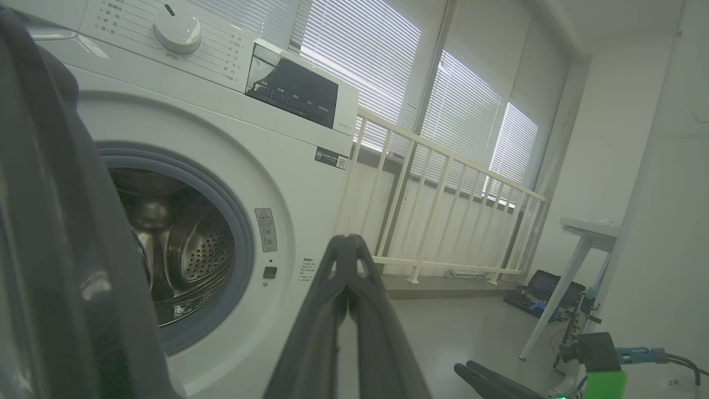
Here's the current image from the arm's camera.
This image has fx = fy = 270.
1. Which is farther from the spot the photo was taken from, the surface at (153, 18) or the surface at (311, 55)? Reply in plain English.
The surface at (311, 55), I'd say.
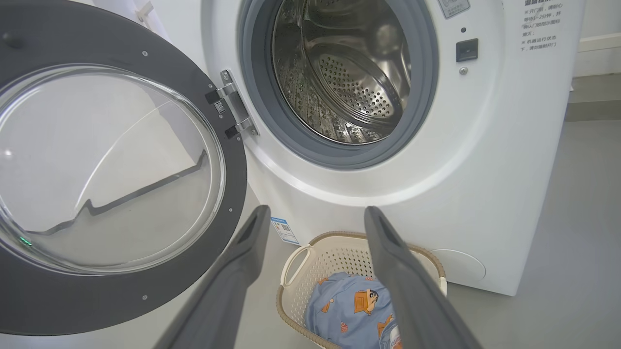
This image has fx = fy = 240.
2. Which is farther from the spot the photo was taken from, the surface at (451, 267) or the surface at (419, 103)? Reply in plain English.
The surface at (451, 267), I'd say.
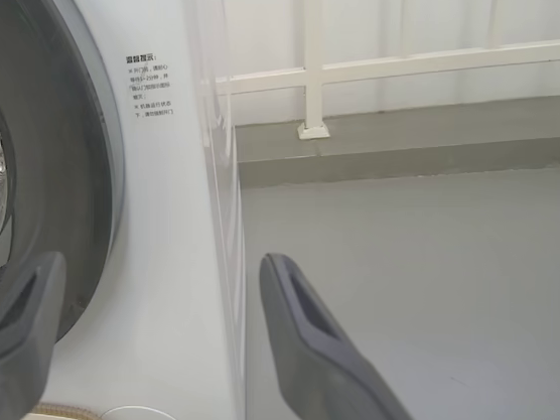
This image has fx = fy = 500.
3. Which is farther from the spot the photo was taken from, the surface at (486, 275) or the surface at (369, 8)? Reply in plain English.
The surface at (369, 8), I'd say.
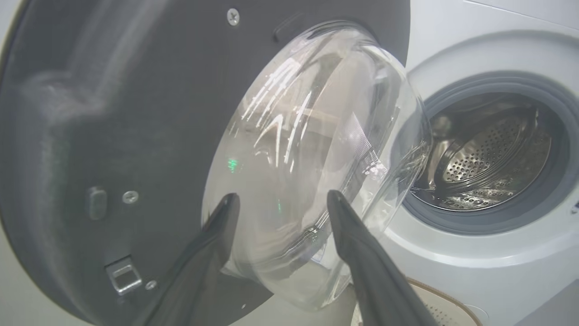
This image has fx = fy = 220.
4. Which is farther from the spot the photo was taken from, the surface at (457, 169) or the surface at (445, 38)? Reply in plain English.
The surface at (457, 169), I'd say.
